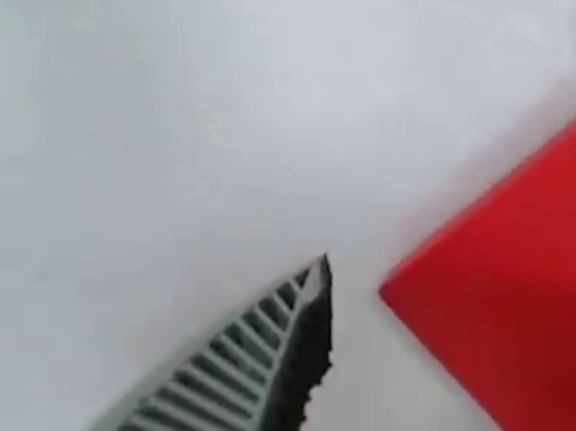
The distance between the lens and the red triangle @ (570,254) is 4.2 inches.
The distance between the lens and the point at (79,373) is 6.4 inches.
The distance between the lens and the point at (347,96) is 4.5 inches.
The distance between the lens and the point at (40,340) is 6.4 inches.
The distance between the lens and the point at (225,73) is 4.8 inches.
